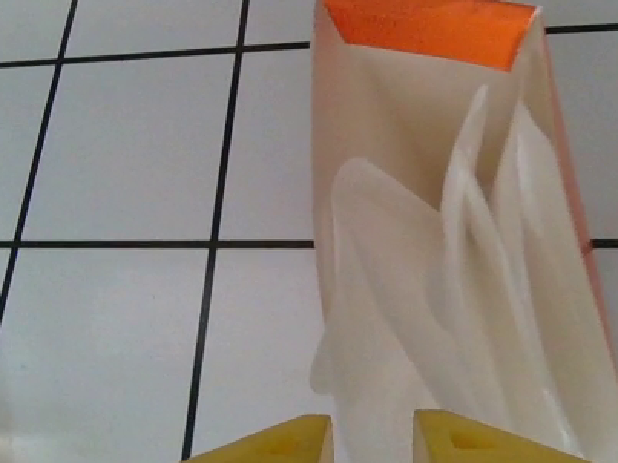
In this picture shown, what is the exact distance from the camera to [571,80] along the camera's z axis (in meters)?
0.251

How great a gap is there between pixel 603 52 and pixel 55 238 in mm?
261

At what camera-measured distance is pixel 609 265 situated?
22.4cm

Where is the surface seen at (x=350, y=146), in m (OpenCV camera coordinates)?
(0.010, -0.020, 0.143)

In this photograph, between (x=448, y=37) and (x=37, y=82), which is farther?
(x=37, y=82)

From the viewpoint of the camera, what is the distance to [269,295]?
256 mm

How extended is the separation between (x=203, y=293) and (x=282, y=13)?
14.3 cm

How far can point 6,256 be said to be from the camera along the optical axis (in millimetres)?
295

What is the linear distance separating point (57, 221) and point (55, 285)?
31 mm

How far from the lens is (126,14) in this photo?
32.4 centimetres

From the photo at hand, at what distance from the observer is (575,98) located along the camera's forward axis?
0.815 feet

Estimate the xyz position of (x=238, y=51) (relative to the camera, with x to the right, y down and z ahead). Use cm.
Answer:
(-3.4, -8.8, 29.9)

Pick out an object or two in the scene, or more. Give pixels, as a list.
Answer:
- filter pack [459,154]
- coffee filter [382,292]

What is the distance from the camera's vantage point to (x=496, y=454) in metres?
0.073

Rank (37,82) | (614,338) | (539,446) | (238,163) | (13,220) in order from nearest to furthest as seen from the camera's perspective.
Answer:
(539,446), (614,338), (238,163), (13,220), (37,82)

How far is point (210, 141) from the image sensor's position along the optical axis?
0.287 metres

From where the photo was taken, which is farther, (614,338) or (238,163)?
(238,163)

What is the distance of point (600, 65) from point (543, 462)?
228 millimetres
